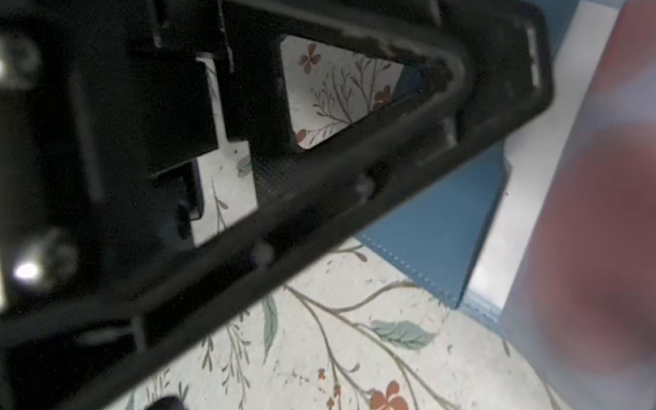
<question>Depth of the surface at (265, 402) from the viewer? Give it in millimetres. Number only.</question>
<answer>238</answer>
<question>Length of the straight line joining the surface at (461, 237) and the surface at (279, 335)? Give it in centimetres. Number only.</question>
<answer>11.7</answer>
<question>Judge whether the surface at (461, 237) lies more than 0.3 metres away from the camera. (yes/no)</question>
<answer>no</answer>
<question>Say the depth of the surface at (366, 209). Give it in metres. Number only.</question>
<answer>0.077</answer>
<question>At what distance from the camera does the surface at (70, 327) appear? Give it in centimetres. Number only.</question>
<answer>7.2</answer>
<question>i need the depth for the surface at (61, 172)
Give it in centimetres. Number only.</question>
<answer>7.5</answer>
